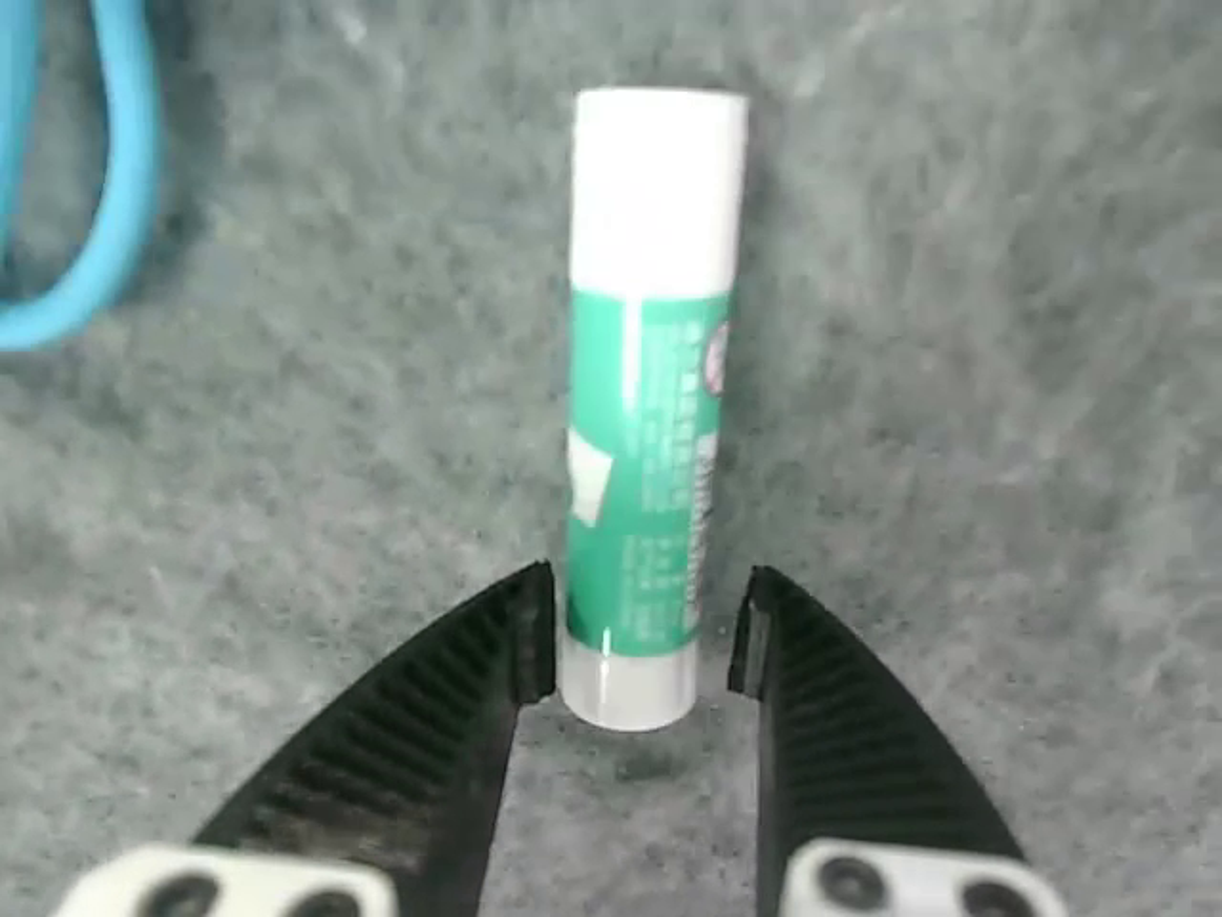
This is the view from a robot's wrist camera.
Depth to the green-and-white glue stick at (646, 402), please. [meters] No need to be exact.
0.10

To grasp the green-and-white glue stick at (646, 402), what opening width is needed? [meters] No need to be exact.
0.02

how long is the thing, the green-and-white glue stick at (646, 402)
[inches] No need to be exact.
3

